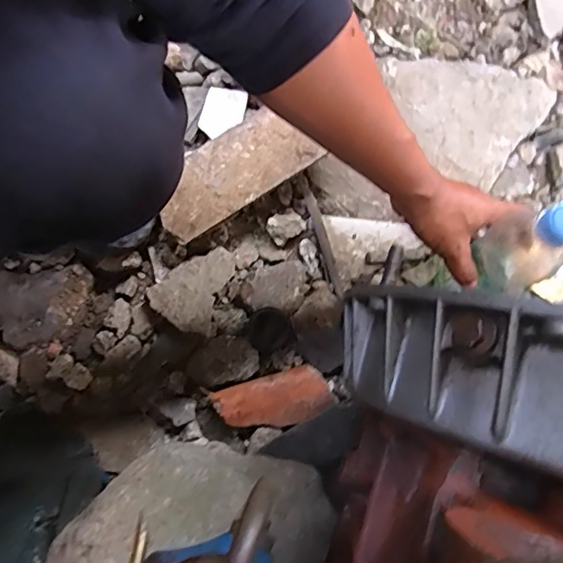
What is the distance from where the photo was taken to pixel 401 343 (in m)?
0.287

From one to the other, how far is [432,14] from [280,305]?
0.452 metres

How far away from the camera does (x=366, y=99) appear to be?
0.358m

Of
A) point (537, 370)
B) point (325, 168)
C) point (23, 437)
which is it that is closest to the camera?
point (537, 370)

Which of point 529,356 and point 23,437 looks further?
point 23,437

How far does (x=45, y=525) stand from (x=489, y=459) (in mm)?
450

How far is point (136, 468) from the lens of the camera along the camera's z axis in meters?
0.408

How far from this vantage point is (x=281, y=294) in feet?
2.008

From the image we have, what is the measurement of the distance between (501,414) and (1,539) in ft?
1.579

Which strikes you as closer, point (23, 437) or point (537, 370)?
point (537, 370)

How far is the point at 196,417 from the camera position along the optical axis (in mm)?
592

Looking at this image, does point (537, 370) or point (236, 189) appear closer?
point (537, 370)

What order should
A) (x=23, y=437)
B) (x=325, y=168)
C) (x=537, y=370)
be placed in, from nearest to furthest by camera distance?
(x=537, y=370), (x=23, y=437), (x=325, y=168)

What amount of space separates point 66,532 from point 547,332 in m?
0.366

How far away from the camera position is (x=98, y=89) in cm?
22.8

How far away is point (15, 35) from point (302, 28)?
15.9 centimetres

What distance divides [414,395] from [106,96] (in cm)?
21.0

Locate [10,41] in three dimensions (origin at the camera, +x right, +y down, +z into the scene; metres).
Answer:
(-0.118, -0.105, 0.224)

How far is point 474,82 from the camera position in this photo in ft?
2.202

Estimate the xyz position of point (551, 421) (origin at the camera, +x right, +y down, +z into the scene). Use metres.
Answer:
(0.116, 0.060, 0.221)

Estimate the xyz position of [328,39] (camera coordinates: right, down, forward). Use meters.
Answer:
(0.029, -0.150, 0.317)

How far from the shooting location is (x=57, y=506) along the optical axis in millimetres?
508

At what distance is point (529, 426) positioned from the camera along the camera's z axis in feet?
0.740
